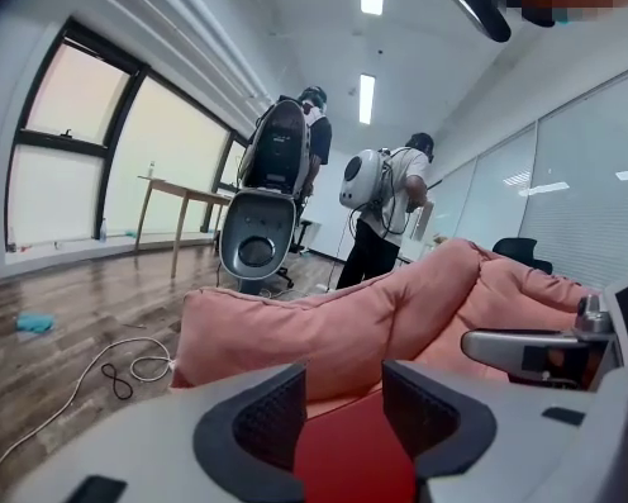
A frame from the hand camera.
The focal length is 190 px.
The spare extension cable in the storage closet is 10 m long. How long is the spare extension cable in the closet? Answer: The spare extension cable is 10 m long.
Depth to the point at column 513, row 217, please. Answer in cm. Digits only. Answer: 106
Which is nearer to us in this shot, the point at column 191, row 202 or the point at column 367, row 143? Answer: point at column 191, row 202
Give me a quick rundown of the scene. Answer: It's a wide-angle view of a bright room with wood-look flooring, large windows on the left and glass panels on the right. Two people wearing backpack-style gear stand beyond a pink cushioned item, near a wooden table. Gripper jaws are in the foreground, and a white cable lies on the floor at left.
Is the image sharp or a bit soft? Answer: A bit soft
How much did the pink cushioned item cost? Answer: The photo doesn't show a price, so I can't tell what it cost.
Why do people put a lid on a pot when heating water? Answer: The lid traps heat and steam, so the water boils faster and uses less energy.
Depth reading at the wooden table at column 184, row 194 (cm)? Digits only. Answer: 138
